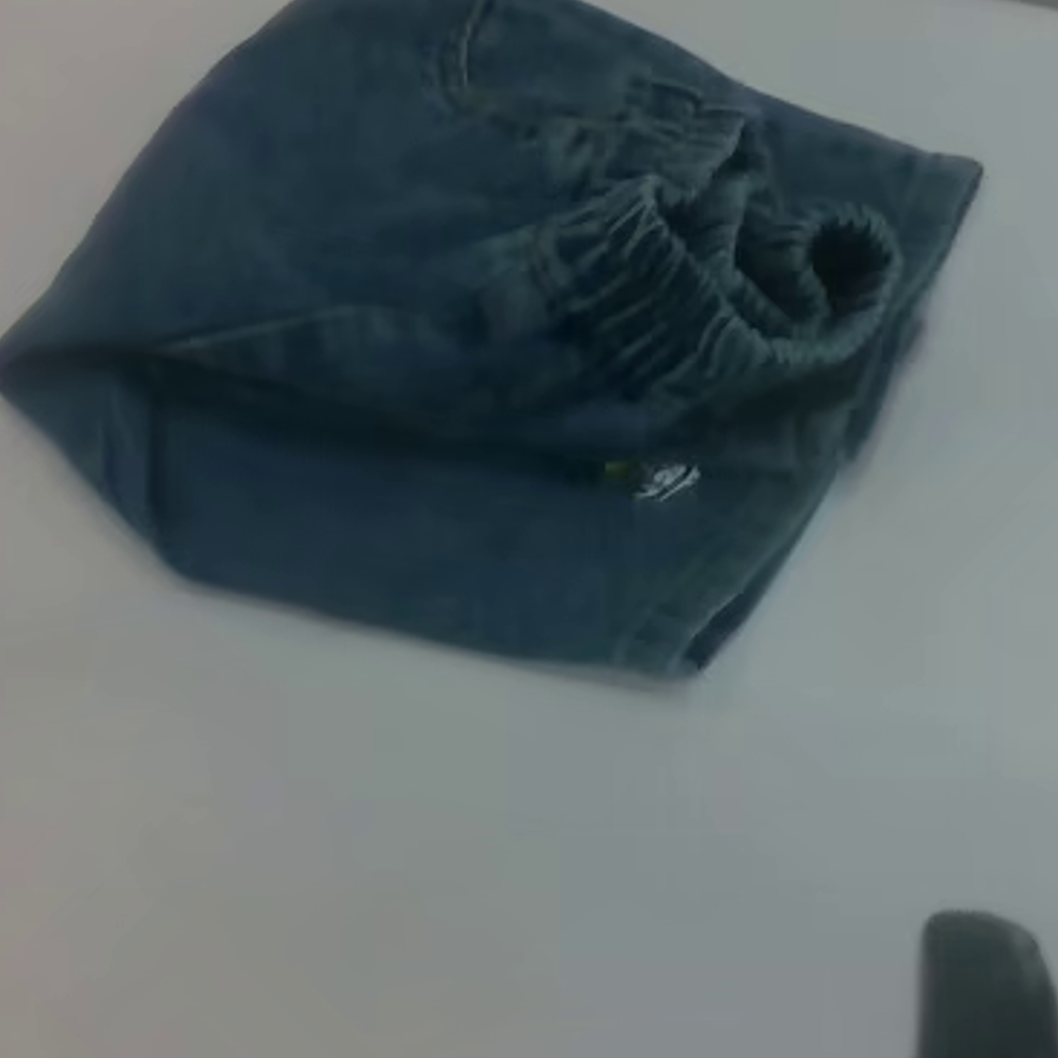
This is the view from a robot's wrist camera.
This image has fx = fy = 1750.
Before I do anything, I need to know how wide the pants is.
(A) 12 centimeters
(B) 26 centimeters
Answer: B
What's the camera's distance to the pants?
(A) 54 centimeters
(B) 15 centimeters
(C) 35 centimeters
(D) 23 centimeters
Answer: A
